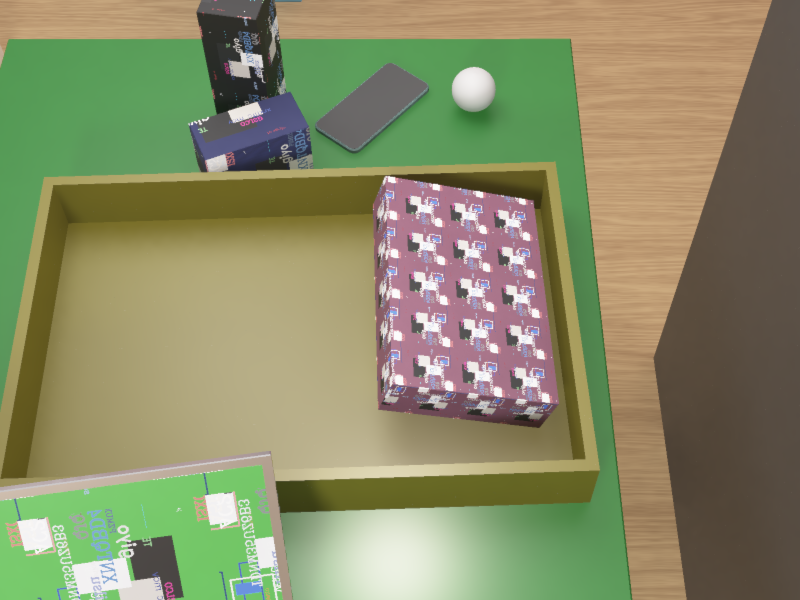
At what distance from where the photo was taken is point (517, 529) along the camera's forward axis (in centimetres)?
117.1

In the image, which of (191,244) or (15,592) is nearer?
(15,592)

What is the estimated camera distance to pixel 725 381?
175.8 centimetres

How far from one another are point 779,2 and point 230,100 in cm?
72.5

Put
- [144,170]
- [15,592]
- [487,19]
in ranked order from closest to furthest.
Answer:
[15,592], [144,170], [487,19]

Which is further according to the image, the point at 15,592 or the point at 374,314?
the point at 374,314

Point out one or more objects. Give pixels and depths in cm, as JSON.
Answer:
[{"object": "ball", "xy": [473, 89], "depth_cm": 145.5}]

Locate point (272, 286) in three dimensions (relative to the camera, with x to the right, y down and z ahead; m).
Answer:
(-0.149, -0.016, 1.341)

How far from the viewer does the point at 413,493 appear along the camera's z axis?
1155 mm

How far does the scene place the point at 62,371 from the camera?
50.32 inches

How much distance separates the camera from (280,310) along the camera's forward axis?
4.337 feet

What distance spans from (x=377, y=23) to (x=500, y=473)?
192.1cm

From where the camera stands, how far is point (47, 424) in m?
1.241

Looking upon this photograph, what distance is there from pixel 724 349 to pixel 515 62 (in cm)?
56.6

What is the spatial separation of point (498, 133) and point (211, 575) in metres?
0.700

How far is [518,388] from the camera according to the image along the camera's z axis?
118.7 cm

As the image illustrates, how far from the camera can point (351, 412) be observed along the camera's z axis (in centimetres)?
124.6

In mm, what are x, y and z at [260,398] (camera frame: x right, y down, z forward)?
(-153, 108, 1257)
